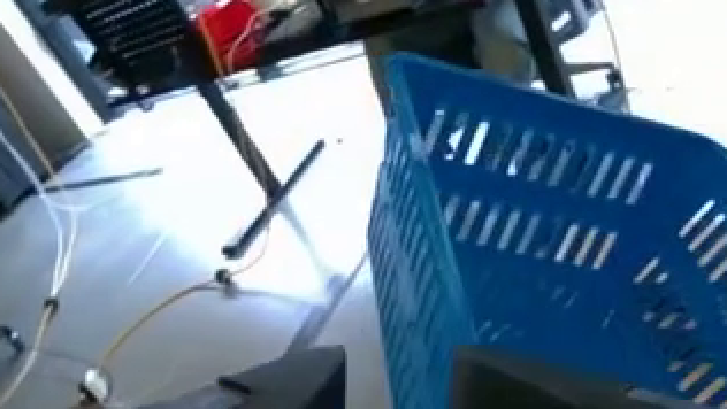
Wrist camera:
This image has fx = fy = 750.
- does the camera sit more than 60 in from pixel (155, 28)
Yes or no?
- yes
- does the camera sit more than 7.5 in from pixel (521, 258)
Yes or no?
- yes
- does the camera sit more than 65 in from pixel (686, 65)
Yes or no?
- yes
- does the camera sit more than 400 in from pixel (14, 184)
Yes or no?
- no
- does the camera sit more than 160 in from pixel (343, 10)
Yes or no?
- no
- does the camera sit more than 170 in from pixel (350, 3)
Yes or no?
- no
